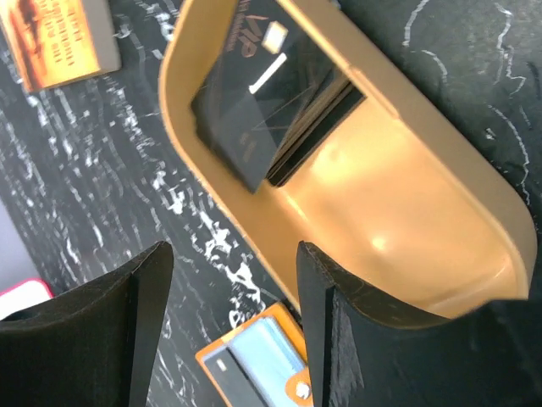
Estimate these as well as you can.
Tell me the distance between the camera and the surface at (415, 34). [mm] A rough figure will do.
Roughly 153 mm.
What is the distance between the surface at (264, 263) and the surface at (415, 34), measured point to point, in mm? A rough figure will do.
Roughly 124 mm.
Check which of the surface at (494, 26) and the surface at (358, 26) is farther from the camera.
The surface at (358, 26).
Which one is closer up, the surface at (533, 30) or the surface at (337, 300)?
The surface at (337, 300).
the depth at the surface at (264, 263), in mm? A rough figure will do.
Roughly 190 mm.
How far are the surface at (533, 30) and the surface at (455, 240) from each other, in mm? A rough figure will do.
Roughly 85 mm.
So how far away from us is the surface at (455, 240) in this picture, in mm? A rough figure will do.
Roughly 169 mm.
